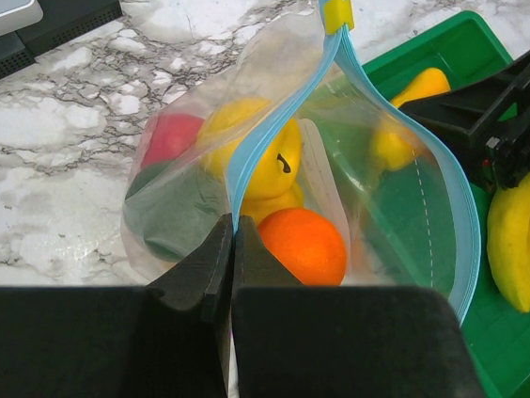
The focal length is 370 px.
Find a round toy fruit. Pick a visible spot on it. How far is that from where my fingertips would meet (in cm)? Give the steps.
Where the fingertips would meet: at (237, 223), depth ≈ 14.9 cm
Round toy fruit: at (300, 237), depth ≈ 25.8 cm
Ahead = object depth − fingertip depth = 25.8 − 14.9 = 10.9 cm
Right of the fingertips ≈ 3.9 cm
Down from the fingertips ≈ 2.4 cm
Straight-line distance = √(ahead² + right² + down²) = √(10.9² + 3.9² + 2.4²) = 11.8 cm
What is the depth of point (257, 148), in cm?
13.6
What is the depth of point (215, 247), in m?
0.105
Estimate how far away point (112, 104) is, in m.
0.368
